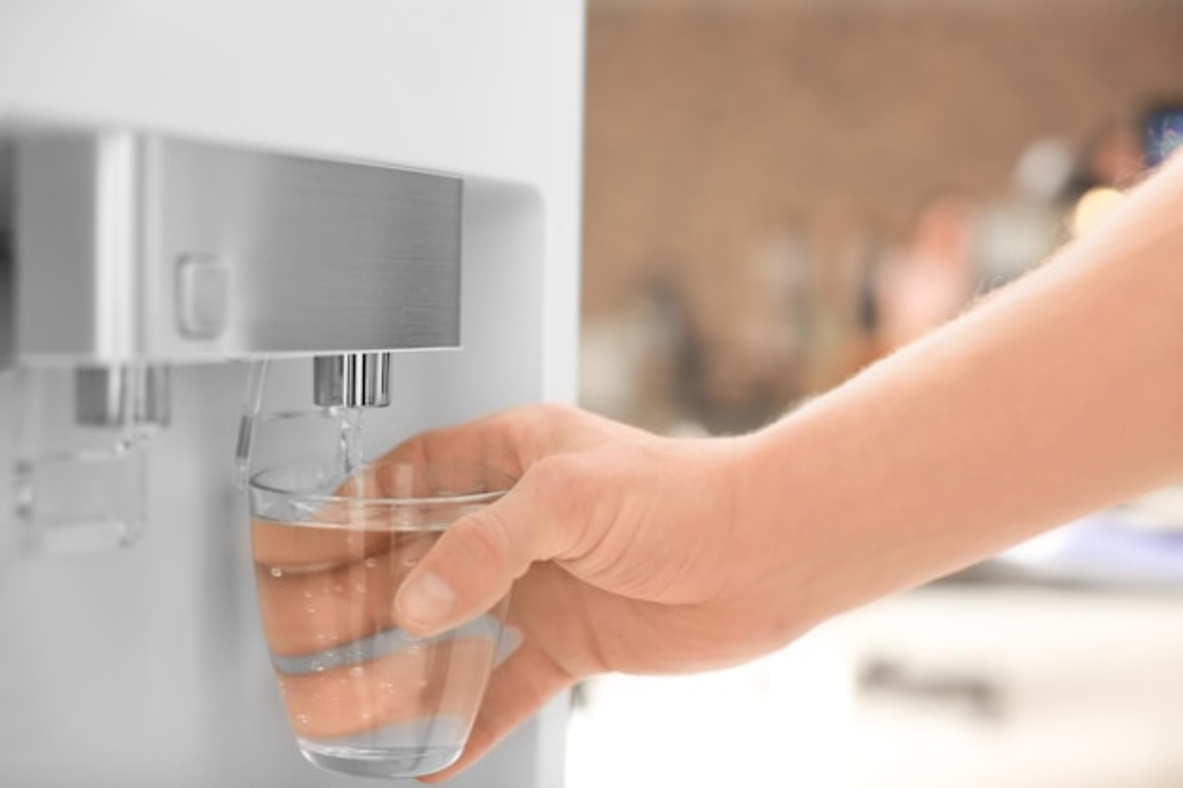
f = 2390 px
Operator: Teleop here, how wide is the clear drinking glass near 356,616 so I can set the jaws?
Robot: The real-world width of the clear drinking glass near 356,616 is close to 3in.
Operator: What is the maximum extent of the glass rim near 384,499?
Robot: Taking its longest dimension, the glass rim near 384,499 measures about 3in.
